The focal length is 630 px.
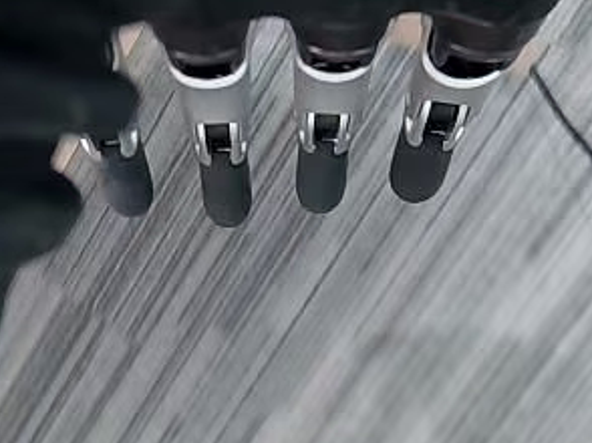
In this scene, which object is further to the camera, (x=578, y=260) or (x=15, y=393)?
(x=15, y=393)

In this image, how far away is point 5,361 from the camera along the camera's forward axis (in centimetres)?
69.9

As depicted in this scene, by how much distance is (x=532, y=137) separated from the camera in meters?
0.633

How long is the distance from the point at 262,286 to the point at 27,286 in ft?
0.955

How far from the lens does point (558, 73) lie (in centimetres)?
64.0

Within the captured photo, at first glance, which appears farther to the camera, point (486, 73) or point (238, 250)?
point (238, 250)

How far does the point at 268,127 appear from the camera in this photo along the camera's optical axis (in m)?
0.695

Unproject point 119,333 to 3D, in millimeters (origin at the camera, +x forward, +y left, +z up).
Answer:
(676, 194, -120)

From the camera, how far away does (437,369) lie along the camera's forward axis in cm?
59.8

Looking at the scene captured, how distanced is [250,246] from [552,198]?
276 millimetres

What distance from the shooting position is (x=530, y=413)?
575 millimetres

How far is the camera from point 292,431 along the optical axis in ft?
1.999

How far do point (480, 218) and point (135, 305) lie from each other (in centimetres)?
35.5

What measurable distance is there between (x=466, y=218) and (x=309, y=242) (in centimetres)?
14.5

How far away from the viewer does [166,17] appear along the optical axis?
0.222 feet

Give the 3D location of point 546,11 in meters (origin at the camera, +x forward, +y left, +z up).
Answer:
(0.109, -0.036, 0.030)

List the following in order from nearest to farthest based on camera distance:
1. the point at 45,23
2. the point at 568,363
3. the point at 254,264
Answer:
1. the point at 45,23
2. the point at 568,363
3. the point at 254,264

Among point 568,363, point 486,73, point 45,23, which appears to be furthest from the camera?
point 568,363

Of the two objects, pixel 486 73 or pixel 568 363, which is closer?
pixel 486 73

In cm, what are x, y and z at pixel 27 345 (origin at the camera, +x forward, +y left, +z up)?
(69.8, 31.4, -14.0)

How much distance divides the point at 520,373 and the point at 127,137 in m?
0.515

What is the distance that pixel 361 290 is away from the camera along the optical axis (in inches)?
24.80

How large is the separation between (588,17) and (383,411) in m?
0.387
